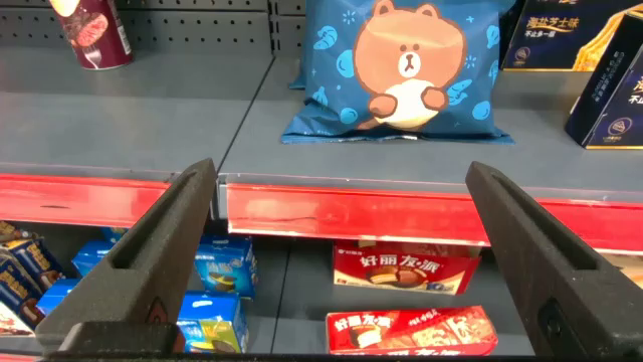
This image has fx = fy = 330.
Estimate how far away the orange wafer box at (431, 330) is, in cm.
48.5
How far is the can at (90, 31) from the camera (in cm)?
38.9
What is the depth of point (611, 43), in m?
0.274
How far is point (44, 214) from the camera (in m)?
0.282
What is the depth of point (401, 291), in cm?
65.0
